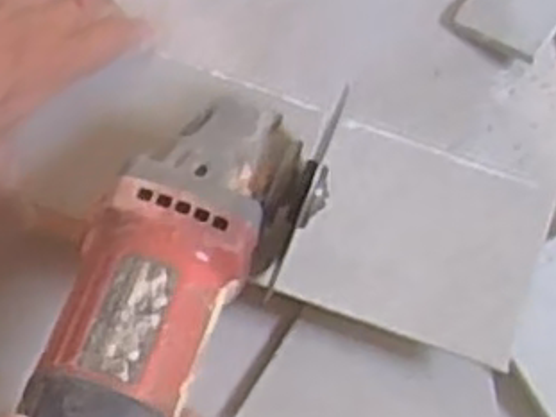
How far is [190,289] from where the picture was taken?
435 mm

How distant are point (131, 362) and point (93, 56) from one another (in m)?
0.164

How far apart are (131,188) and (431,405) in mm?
212

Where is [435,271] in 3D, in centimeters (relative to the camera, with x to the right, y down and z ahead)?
(7.6, 3.0, 53.9)

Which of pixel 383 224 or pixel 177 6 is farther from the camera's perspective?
pixel 177 6

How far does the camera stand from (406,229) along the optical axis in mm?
542

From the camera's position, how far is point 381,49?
635mm

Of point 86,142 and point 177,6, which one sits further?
point 177,6

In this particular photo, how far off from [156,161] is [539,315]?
0.223 metres

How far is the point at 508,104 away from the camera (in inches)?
24.62

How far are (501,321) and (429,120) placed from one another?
0.454 ft

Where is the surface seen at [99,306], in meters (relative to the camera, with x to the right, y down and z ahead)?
(-0.069, 0.038, 0.427)

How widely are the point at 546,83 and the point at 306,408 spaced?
22.5 centimetres

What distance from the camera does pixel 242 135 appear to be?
470mm

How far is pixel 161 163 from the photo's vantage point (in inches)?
17.86

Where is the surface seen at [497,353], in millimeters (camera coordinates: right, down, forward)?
(104, 69, 531)

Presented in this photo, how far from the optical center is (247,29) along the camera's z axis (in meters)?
0.634

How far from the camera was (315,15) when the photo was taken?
25.15 inches

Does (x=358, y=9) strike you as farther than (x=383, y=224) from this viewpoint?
Yes

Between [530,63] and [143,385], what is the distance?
0.319 meters

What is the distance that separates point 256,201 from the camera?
455mm
